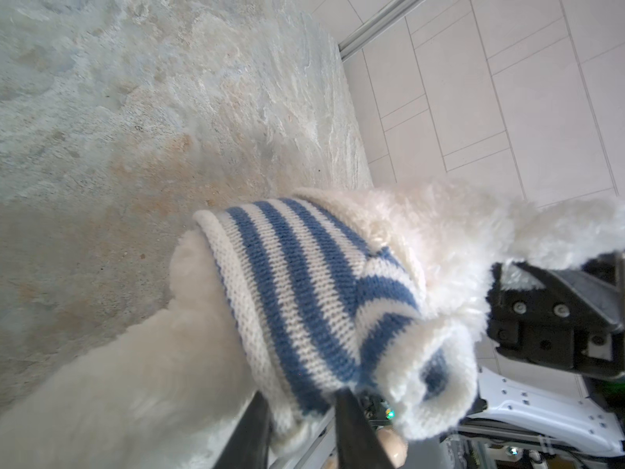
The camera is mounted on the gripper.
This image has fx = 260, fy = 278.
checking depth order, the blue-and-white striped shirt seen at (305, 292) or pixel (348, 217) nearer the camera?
the blue-and-white striped shirt seen at (305, 292)

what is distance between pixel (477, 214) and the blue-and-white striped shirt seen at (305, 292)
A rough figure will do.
4 inches

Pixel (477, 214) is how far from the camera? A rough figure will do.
5 inches

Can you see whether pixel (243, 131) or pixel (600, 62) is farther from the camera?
pixel (600, 62)

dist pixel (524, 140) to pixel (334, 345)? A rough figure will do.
29 inches

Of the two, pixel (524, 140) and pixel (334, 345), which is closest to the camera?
pixel (334, 345)

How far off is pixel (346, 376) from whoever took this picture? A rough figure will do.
3 inches

